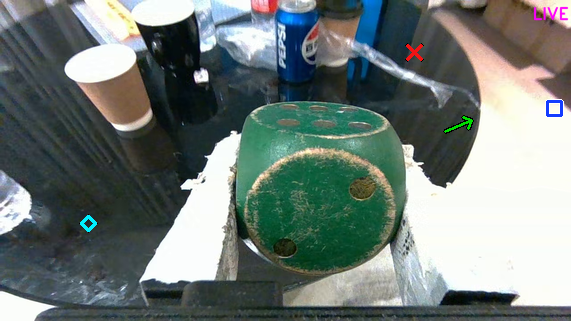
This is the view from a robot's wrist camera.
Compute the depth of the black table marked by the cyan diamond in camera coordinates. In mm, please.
324 millimeters.
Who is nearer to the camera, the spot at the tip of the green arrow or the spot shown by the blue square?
The spot at the tip of the green arrow.
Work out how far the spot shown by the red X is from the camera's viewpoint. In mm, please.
541 millimeters.
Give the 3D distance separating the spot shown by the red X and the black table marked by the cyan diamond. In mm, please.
585 millimeters.
